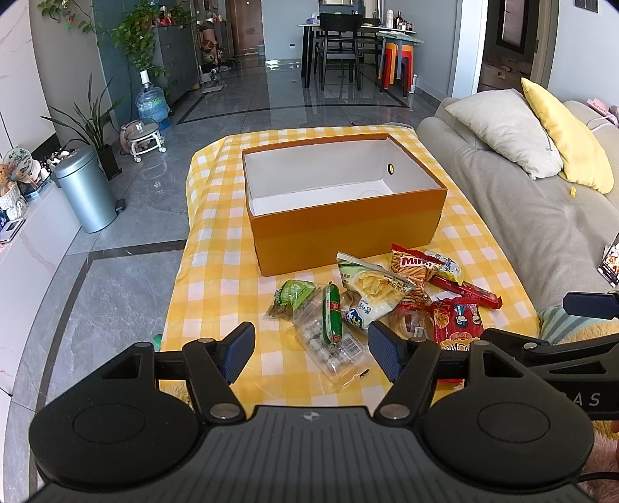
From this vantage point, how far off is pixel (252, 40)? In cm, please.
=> 446 cm.
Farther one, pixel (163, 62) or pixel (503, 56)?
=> Pixel (503, 56).
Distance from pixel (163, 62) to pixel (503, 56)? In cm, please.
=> 471 cm.
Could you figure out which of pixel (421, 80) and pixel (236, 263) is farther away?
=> Pixel (421, 80).
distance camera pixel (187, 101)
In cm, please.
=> 269 cm.
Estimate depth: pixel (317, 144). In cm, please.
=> 52 cm.
